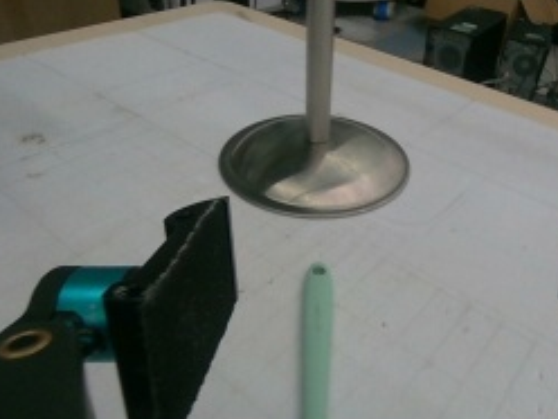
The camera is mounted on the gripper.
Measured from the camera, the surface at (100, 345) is 7.7 centimeters away.
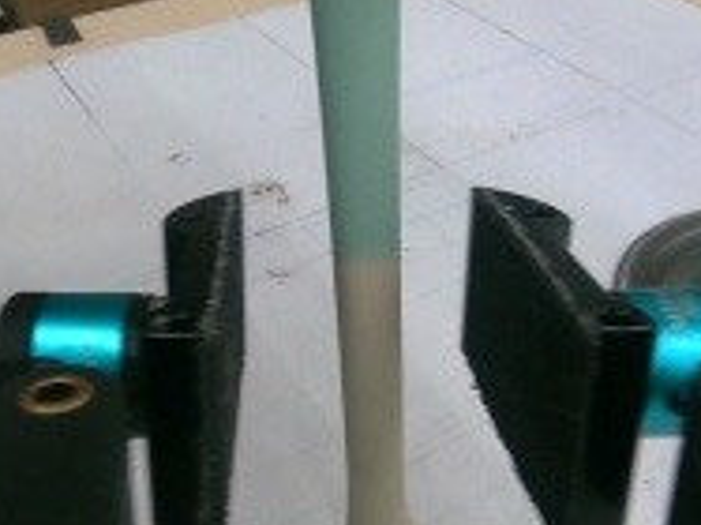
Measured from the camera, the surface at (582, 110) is 43.2 centimeters away.
